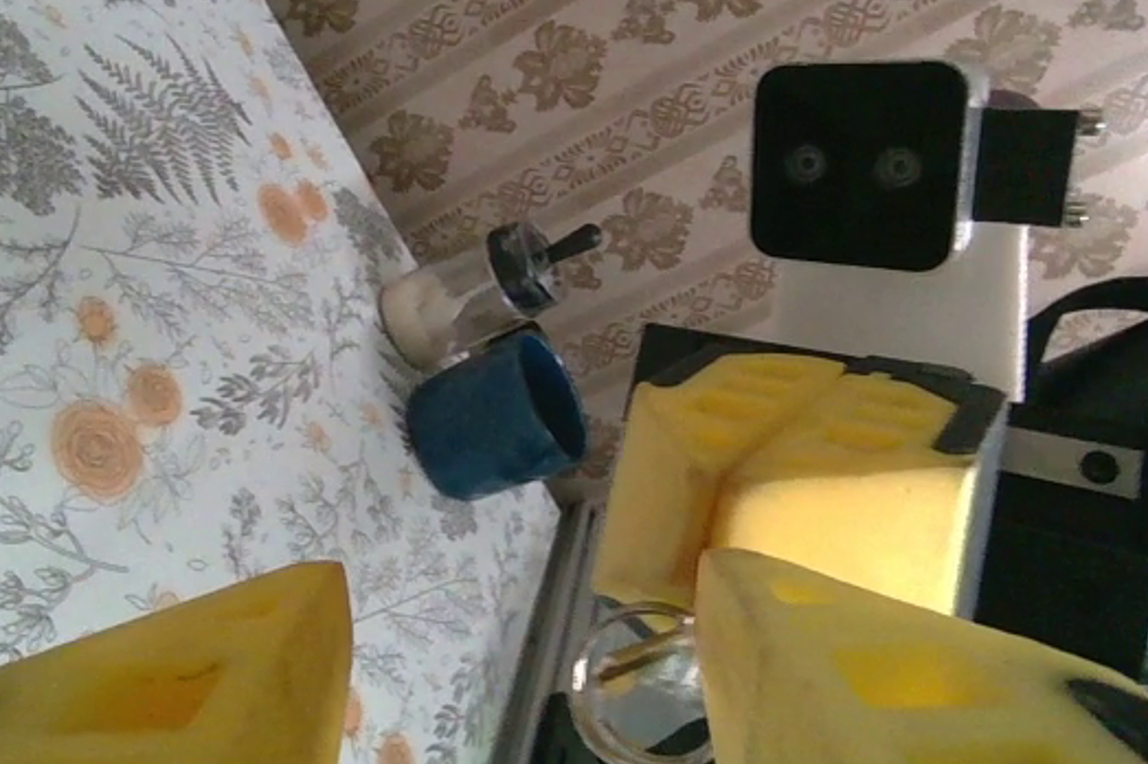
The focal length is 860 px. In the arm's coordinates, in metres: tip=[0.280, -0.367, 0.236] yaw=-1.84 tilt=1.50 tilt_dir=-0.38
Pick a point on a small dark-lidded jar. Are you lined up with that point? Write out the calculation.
Small dark-lidded jar: pixel (484, 290)
Going straight down, the gripper lands: below the image
Offset right in the image ≈ 0.176 m
Offset up in the image ≈ 0.389 m
Image right, in the arm's axes = (cos(yaw), sin(yaw)) = (cos(-1.84), sin(-1.84)) = (-0.266, -0.964)
Image up, in the arm's axes = (-sin(yaw), cos(yaw)) = (0.964, -0.266)
Move = offset right × image right + offset up × image up = 0.176 × (-0.266, -0.964) + 0.389 × (0.964, -0.266) = (0.328, -0.273) m
Target = tip + move = (0.280, -0.367) + (0.328, -0.273) = (0.608, -0.640) m
Length of the move = √(0.328² + (-0.273)²) = 0.427 m
Lined up (within 0.02 m)? 0.427 ≥ 0.02, so no
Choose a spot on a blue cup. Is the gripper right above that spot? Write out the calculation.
Blue cup: pixel (497, 422)
Going straight down, the gripper lands: below the image
Offset right in the image ≈ 0.218 m
Offset up in the image ≈ 0.318 m
Image right, in the arm's axes = (cos(yaw), sin(yaw)) = (cos(-1.84), sin(-1.84)) = (-0.266, -0.964)
Image up, in the arm's axes = (-sin(yaw), cos(yaw)) = (0.964, -0.266)
Move = offset right × image right + offset up × image up = 0.218 × (-0.266, -0.964) + 0.318 × (0.964, -0.266) = (0.249, -0.295) m
Target = tip + move = (0.280, -0.367) + (0.249, -0.295) = (0.529, -0.662) m
Length of the move = √(0.249² + (-0.295)²) = 0.386 m
Lined up (within 0.02 m)? 0.386 ≥ 0.02, so no
